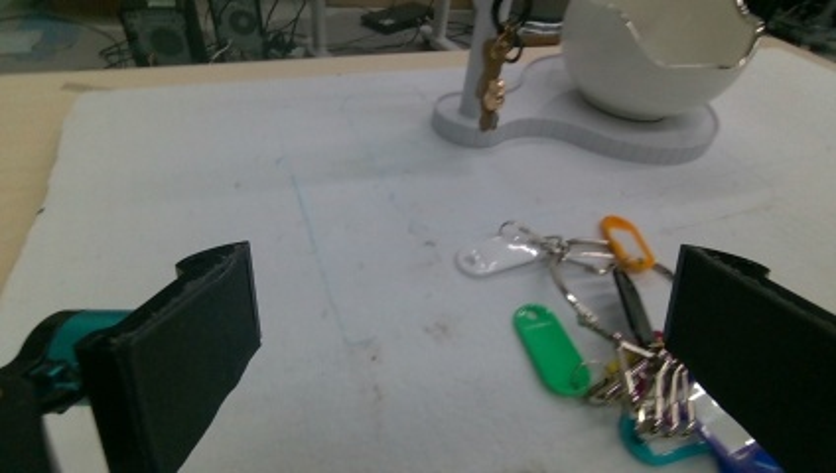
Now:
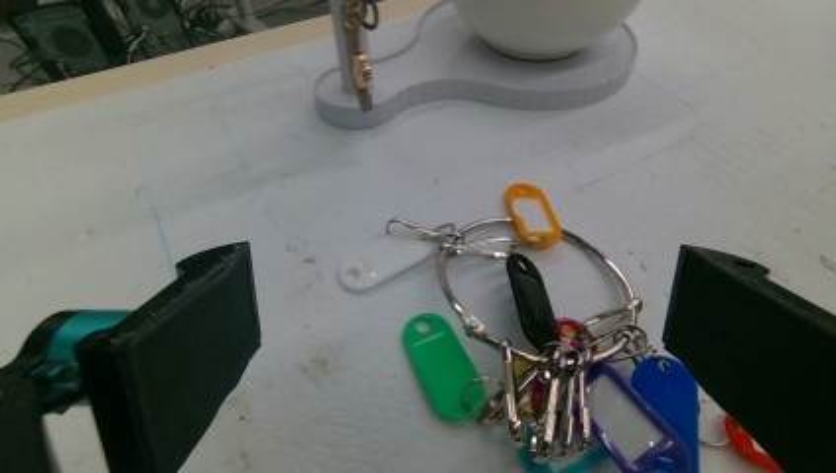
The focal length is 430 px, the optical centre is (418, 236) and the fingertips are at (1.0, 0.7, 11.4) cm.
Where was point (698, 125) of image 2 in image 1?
[774, 198]
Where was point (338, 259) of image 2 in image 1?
[455, 247]
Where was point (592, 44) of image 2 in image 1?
[680, 114]
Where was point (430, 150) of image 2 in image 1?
[534, 175]
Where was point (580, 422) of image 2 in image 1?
[685, 412]
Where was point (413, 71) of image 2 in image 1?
[521, 108]
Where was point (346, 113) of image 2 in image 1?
[462, 130]
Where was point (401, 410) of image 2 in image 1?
[513, 378]
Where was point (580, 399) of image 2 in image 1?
[684, 392]
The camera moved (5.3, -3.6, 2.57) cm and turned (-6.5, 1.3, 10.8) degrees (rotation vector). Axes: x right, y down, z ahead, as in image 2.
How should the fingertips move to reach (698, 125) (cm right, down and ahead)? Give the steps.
In image 1: (774, 198)
Lens distortion: small
Corrected for the turn = (774, 198) rotated by (6.5, -1.3, -10.8) degrees = (749, 83)
Disparity in x = 749 - 698 = 51 px
Pixels from centre = 749 - 418 = 331 px
Depth = (focal length * move right - pixels from centre * move ahead) / disparity = (430 * 5.3 - 331 * 2.57) / 51 = (2279 - 850.67) / 51 = 1428.33 / 51 = 28.0 cm
Right of the camera: about 18.5 cm
Down from the camera: about -7.4 cm
From the fingertips = (right, down, depth) - fingertips = (18.5, -7.4, 28.0) - (1.0, 0.7, 11.4) = (17.5, -8.1, 16.6) cm
Would closing now pinch that exact spot? no
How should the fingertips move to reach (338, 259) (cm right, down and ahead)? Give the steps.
In image 1: (455, 247)
Lens distortion: small
Corrected for the turn = (455, 247) rotated by (6.5, -1.3, -10.8) degrees = (442, 192)
Disparity in x = 442 - 338 = 104 px
Pixels from centre = 442 - 418 = 24 px
Depth = (focal length * move right - pixels from centre * move ahead) / disparity = (430 * 5.3 - 24 * 2.57) / 104 = (2279 - 61.68) / 104 = 2217.32 / 104 = 21.3 cm
Right of the camera = (x - centre x) * depth / focal length = (338 - 418) * 21.3 / 430 = -4.0 cm
Down from the camera = (y - centre y) * depth / focal length = (259 - 236) * 21.3 / 430 = 1.1 cm
From the fingertips = (right, down, depth) - fingertips = (-4.0, 1.1, 21.3) - (1.0, 0.7, 11.4) = (-5.0, 0.4, 9.9) cm
Would closing now pinch that exact spot? no
